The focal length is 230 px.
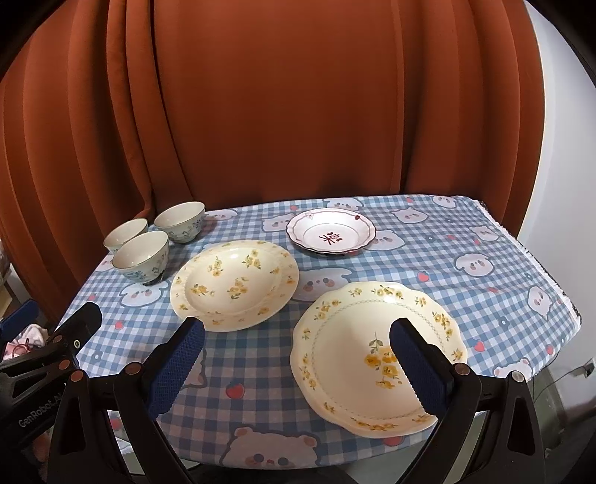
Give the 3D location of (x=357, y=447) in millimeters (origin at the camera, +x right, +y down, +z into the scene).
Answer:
(63, 196, 167)

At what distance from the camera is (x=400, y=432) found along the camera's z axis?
150mm

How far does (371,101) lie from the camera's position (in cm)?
45.5

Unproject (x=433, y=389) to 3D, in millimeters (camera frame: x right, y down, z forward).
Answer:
(50, 49, 62)

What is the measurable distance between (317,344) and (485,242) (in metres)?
0.509

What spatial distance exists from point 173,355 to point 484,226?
2.428ft

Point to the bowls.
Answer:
(142, 257)

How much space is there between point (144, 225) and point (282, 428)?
1.665 feet

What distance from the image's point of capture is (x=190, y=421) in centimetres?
19.1

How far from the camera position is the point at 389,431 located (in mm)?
153

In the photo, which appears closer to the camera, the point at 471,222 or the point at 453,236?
the point at 453,236

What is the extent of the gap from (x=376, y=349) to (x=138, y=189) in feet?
2.133

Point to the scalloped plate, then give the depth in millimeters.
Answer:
(358, 346), 262 millimeters

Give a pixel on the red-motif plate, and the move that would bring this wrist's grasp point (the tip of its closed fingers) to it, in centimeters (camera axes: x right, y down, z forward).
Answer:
[330, 235], offset (6.9, -7.9, 34.4)

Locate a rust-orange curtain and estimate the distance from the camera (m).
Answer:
(298, 112), 0.479 m

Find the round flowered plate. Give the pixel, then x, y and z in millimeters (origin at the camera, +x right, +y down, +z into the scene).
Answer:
(235, 283), at (-101, 47, 370)

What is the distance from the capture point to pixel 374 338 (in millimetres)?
270

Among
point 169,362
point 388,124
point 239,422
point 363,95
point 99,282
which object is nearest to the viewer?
point 169,362

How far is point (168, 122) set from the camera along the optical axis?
17.58 inches

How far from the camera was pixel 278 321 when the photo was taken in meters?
0.311

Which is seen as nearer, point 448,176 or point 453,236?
point 453,236

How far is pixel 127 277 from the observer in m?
0.328
